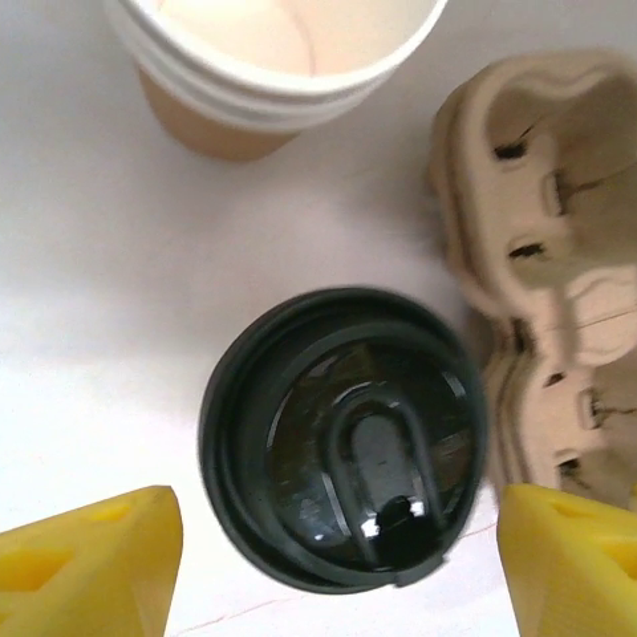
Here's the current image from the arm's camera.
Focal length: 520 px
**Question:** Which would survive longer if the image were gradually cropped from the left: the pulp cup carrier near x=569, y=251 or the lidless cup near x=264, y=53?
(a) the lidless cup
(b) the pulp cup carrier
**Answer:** (b) the pulp cup carrier

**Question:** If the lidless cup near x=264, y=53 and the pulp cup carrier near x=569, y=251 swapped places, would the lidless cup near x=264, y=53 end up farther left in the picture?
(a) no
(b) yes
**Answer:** (a) no

